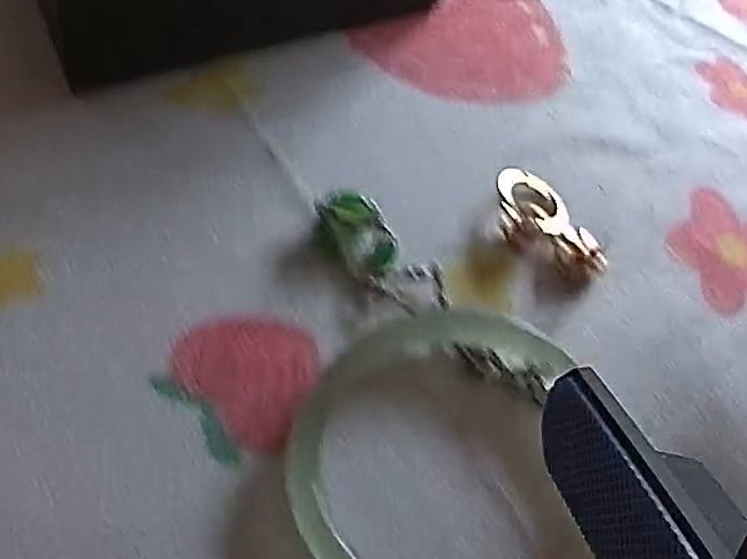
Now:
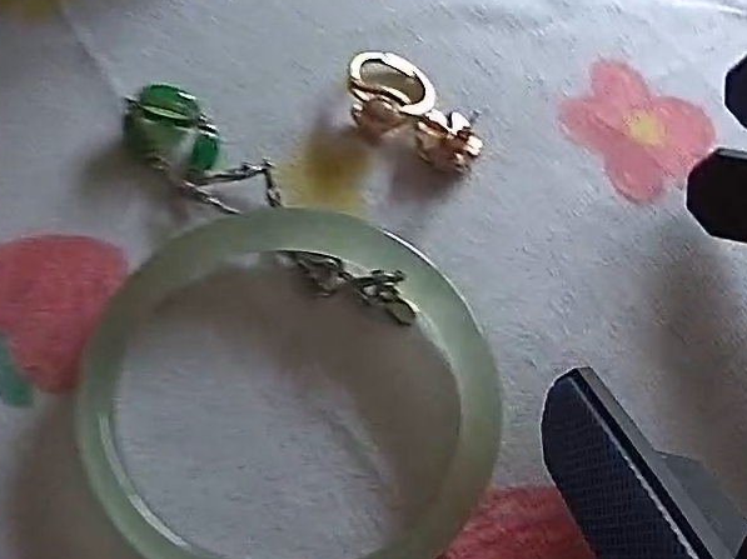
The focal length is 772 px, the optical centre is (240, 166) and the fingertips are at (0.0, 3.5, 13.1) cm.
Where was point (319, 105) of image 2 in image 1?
[473, 217]
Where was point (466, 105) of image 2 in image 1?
[591, 224]
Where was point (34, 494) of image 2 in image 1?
[243, 539]
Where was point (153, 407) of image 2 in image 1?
[349, 469]
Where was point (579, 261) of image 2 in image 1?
[677, 361]
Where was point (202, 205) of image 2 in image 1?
[383, 300]
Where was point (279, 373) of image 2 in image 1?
[448, 445]
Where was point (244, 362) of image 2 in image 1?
[420, 435]
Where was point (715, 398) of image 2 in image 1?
out of view
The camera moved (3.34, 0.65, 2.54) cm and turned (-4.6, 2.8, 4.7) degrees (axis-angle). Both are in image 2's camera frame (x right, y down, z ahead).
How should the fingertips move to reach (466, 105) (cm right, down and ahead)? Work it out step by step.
In image 1: (591, 224)
Lens distortion: too large to triangulate
Depth ~ 17.3 cm
Right of the camera = (x - centre x) * depth / focal length = (466 - 240) * 17.3 / 772 = 5.1 cm
Down from the camera = (y - centre y) * depth / focal length = (105 - 166) * 17.3 / 772 = -1.4 cm
Offset = (right, down, depth) - fingertips = (5.1, -1.4, 17.3) - (0.0, 3.5, 13.1) = (5.1, -4.9, 4.2) cm
If I closed now, would that point be between the fingertips? no
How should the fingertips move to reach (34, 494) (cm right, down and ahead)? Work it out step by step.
In image 1: (243, 539)
Lens distortion: too large to triangulate
Depth ~ 11.7 cm
Right of the camera ~ -3.4 cm
Down from the camera ~ 5.5 cm
Offset = (right, down, depth) - fingertips = (-3.4, 5.5, 11.7) - (0.0, 3.5, 13.1) = (-3.4, 2.0, -1.4) cm
If I closed now, would that point be between the fingertips? maybe
